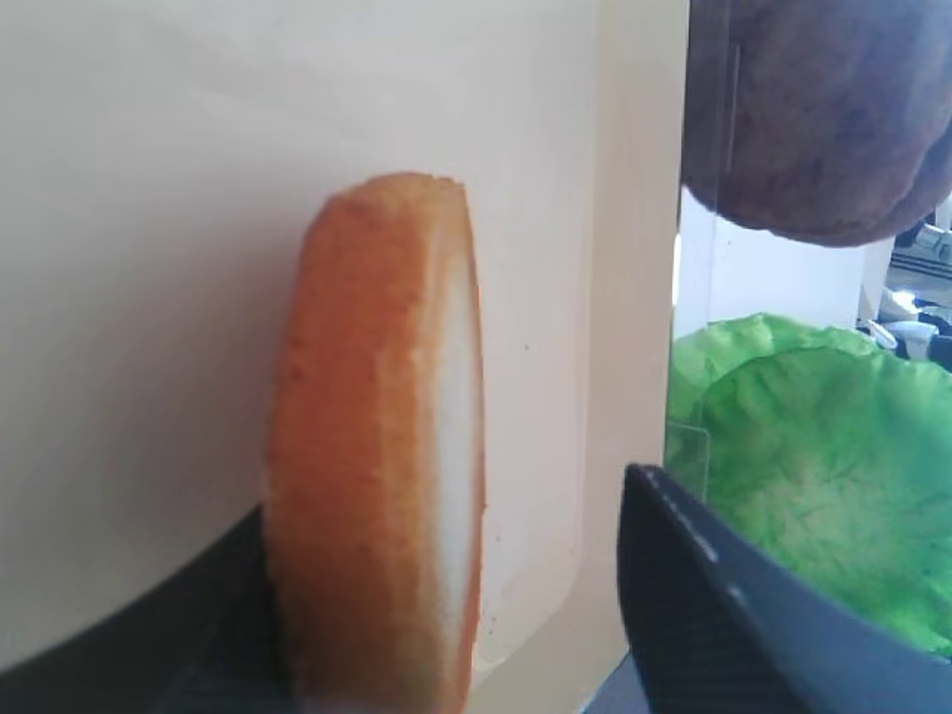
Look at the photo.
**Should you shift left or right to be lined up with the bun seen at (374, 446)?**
To center on the bun seen at (374, 446), the arm must translate left.

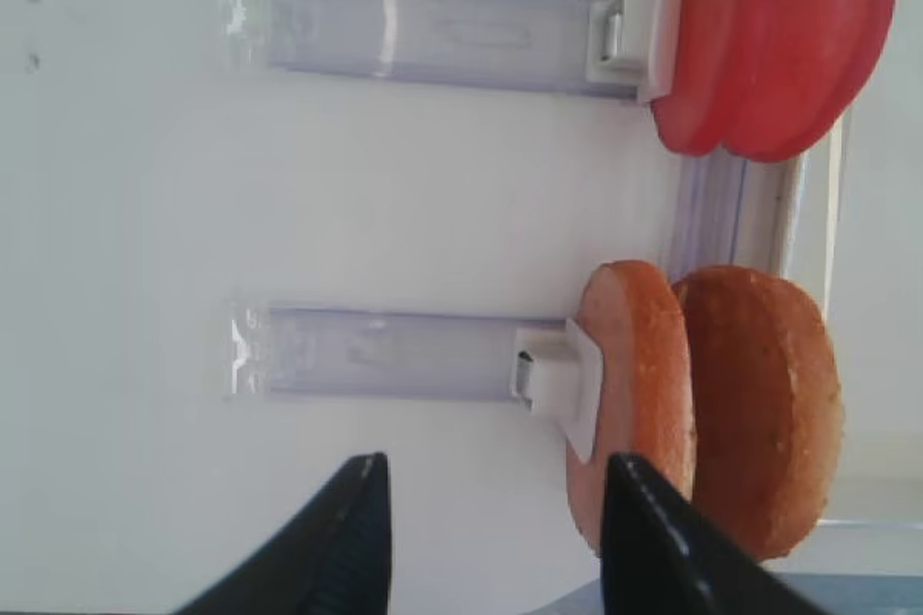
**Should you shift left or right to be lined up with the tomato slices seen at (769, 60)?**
To center on the tomato slices seen at (769, 60), the arm must translate right.

